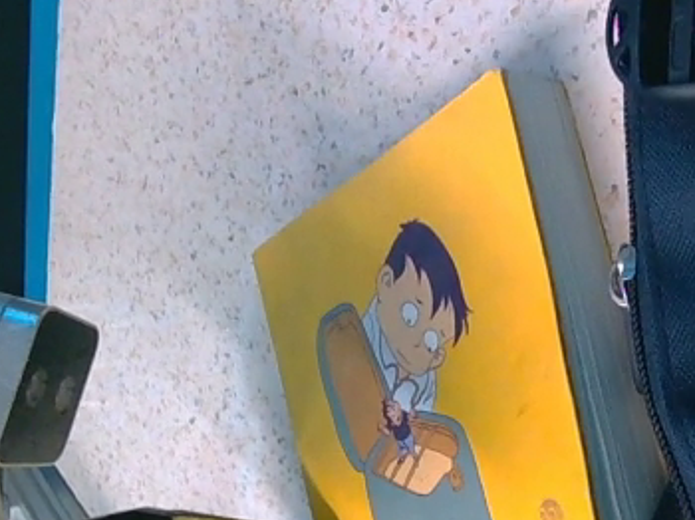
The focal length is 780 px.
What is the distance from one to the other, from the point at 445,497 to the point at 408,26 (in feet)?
0.467

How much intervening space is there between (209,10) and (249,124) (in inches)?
2.23

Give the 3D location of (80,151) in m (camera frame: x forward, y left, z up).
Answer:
(0.473, 0.148, 0.059)

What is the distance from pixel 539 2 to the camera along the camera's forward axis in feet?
0.675

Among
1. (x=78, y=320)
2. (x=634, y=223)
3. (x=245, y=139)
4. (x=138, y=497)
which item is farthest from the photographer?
(x=138, y=497)

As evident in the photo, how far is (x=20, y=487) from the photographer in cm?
62.3

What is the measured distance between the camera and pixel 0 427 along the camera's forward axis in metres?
0.203

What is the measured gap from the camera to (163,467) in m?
0.410

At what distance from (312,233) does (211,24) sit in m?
0.129

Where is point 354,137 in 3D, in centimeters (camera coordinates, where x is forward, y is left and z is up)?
(27.1, -0.3, 4.1)

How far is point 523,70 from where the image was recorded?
20.8cm

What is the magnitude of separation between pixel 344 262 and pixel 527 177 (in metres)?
0.084

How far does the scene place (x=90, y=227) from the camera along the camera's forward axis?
47.0 centimetres

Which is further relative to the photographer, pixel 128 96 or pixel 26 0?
pixel 26 0

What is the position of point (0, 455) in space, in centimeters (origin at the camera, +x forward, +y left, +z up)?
(20.3, 8.6, -4.9)

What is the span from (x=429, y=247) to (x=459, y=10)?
0.071m

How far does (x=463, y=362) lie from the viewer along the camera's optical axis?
200 millimetres

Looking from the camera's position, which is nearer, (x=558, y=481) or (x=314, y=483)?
(x=558, y=481)

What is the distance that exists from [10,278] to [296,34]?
40.2 centimetres

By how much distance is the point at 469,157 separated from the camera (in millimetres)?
192

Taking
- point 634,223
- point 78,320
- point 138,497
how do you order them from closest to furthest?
point 634,223 → point 78,320 → point 138,497

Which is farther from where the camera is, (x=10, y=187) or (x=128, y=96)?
(x=10, y=187)

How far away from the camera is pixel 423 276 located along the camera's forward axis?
0.214 meters
